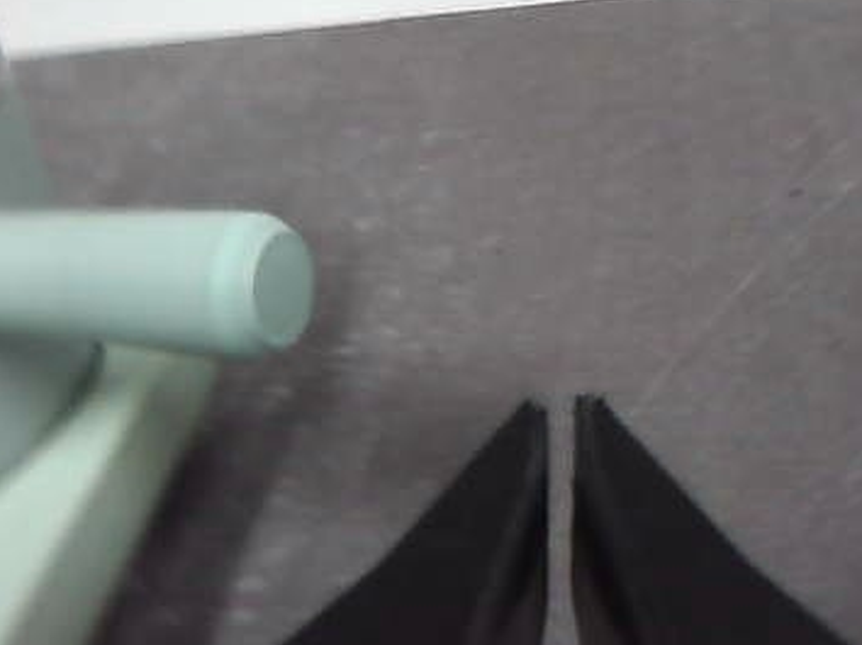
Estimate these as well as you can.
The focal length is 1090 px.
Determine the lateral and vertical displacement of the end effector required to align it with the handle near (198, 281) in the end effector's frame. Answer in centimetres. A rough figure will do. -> left: 7 centimetres, then down: 3 centimetres
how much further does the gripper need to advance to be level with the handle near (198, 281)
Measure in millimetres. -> 99 millimetres
